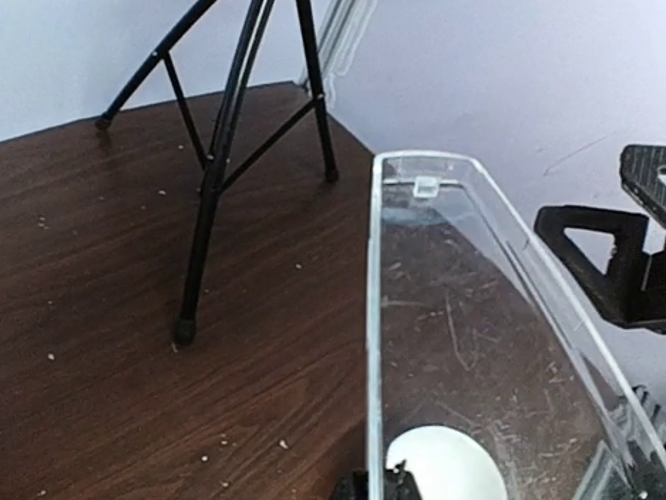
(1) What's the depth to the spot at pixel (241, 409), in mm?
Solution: 381mm
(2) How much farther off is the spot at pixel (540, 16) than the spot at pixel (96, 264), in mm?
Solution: 102mm
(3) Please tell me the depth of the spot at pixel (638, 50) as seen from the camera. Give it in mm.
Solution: 453mm
